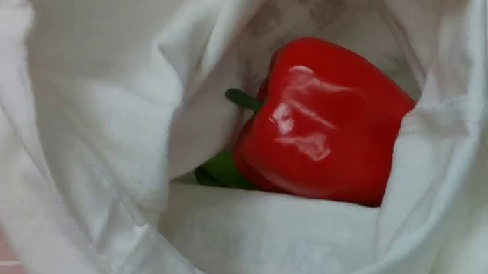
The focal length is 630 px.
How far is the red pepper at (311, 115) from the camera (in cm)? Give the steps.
Physical span ≈ 6.6 cm
Opposite edges: (286, 193), (336, 44)
Apparent span = sqrt((336 - 286)^2 + (193 - 44)^2) = 157 px
Depth = focal length * physical span / apparent span = 630 * 6.6 / 157 = 26.5 cm
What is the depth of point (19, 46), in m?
0.181
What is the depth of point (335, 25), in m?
0.286
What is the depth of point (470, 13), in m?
0.231
